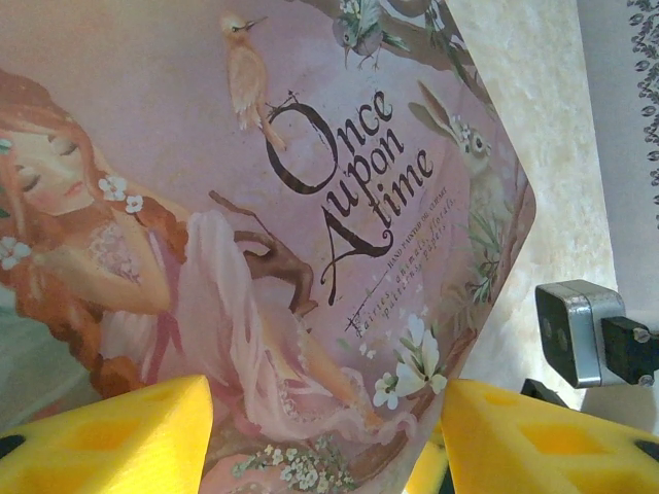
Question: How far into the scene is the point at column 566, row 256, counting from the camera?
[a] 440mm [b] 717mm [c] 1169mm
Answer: a

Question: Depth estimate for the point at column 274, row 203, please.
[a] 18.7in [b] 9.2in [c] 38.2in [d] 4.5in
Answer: d

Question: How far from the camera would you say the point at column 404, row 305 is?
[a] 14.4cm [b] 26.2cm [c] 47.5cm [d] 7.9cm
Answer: a

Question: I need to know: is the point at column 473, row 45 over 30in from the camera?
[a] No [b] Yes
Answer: a

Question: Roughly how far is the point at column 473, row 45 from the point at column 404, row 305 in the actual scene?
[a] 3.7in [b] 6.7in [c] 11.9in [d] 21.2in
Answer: c

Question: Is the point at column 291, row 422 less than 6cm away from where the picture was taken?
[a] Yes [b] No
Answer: b

